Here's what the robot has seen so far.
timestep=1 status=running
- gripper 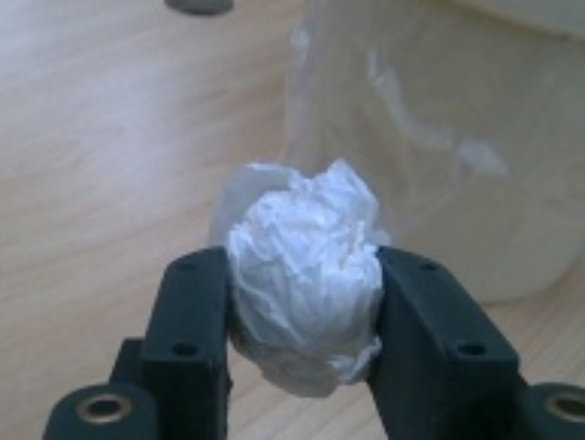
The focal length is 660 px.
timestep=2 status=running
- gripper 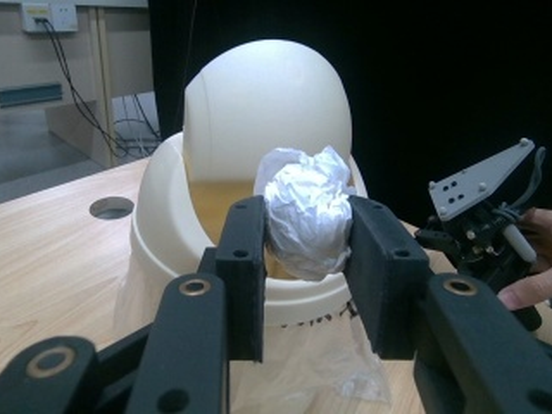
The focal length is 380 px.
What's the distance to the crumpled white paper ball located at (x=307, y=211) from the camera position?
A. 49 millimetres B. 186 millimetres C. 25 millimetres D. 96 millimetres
D.
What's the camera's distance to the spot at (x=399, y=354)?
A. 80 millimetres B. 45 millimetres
A.
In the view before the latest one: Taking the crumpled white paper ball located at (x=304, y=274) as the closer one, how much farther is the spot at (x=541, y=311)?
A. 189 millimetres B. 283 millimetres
A.
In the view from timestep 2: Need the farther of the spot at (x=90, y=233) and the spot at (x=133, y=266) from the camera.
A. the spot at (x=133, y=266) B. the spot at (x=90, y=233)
B.
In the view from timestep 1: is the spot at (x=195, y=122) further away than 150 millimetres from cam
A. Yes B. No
A.
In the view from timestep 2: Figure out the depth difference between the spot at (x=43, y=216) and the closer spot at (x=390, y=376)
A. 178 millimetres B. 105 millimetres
B.
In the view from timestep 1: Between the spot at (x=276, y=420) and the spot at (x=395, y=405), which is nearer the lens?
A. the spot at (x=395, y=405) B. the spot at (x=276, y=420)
A.
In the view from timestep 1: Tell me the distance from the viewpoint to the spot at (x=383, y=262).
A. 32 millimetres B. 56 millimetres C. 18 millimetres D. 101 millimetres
D.
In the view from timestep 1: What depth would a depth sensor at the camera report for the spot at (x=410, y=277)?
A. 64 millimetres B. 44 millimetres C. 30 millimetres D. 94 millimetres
D.
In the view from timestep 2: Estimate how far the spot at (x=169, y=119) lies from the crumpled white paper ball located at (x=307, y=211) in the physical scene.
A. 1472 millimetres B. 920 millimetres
A.
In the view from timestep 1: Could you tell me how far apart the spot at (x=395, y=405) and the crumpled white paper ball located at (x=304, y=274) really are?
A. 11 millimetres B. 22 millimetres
B.
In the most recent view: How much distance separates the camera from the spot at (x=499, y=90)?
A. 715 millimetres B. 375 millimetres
A.
